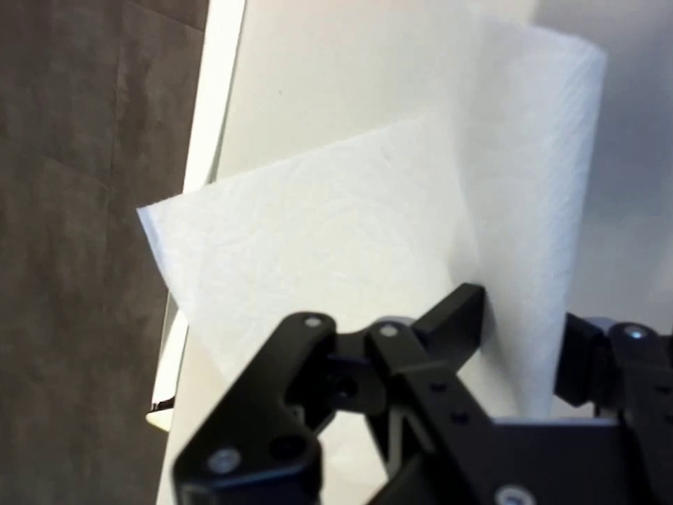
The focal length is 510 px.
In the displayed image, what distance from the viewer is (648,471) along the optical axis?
0.235 feet

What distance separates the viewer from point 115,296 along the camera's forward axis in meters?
1.525

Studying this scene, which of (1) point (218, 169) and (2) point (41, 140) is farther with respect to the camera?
(2) point (41, 140)

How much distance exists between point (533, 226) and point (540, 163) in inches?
0.66

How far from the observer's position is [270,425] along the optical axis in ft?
0.307

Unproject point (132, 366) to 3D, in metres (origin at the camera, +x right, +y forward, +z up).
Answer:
(-0.618, 1.639, -0.349)

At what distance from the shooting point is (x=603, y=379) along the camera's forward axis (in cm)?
11.6

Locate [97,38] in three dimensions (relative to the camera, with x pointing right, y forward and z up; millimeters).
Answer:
(-517, 1176, 465)

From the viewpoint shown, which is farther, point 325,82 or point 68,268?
point 68,268

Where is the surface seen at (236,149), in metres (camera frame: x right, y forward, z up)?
(-0.039, 0.210, 0.041)

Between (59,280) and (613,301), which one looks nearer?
(613,301)

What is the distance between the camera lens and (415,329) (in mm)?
130

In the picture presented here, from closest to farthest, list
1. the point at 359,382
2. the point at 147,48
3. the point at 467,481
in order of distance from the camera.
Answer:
the point at 467,481
the point at 359,382
the point at 147,48

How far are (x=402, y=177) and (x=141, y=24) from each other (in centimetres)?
112.9

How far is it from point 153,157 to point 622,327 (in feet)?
4.181

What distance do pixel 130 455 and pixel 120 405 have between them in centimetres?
24.3

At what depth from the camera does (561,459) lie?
0.082 m

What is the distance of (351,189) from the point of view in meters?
0.197

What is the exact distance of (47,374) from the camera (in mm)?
1797

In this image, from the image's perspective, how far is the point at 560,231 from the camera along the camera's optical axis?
13.1 centimetres

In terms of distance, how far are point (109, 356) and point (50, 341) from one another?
0.702 ft

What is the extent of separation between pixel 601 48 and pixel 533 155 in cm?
5.2

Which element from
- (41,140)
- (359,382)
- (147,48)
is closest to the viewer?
(359,382)
